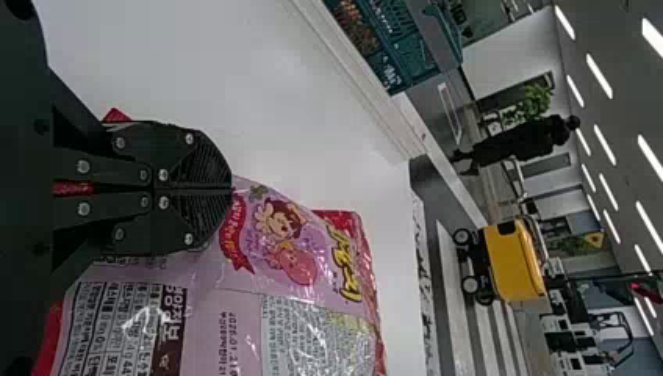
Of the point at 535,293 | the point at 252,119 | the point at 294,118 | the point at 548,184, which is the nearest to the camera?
the point at 252,119

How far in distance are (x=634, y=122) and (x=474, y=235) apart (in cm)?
460.0

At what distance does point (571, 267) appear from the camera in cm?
1218.5

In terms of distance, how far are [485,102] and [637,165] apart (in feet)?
14.35

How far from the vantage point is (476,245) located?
3589 millimetres

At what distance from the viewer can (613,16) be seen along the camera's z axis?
530.0 centimetres

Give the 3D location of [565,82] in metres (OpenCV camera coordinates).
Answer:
(6.123, -2.796, 9.026)

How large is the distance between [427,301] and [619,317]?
10046 millimetres

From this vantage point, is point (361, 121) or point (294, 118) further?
point (361, 121)

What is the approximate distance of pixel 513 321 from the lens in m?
5.24

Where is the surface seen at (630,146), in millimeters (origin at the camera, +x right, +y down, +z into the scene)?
(5585, -761, 6393)

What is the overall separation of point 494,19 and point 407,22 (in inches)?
387.31

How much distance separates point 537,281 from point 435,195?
4.114ft

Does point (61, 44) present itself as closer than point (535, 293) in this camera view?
Yes

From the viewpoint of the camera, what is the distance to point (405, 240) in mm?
547

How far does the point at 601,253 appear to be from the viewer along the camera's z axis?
12.03 metres

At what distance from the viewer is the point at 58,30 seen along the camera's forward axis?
198 millimetres

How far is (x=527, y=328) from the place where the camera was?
5888 millimetres

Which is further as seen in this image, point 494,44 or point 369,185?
point 494,44

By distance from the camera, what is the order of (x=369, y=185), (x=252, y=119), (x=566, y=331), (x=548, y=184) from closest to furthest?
1. (x=252, y=119)
2. (x=369, y=185)
3. (x=566, y=331)
4. (x=548, y=184)

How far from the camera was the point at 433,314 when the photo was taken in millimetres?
2595

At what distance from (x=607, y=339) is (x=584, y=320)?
3295 mm

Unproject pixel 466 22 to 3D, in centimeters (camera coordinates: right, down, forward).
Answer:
(340.0, -428.7, 883.3)
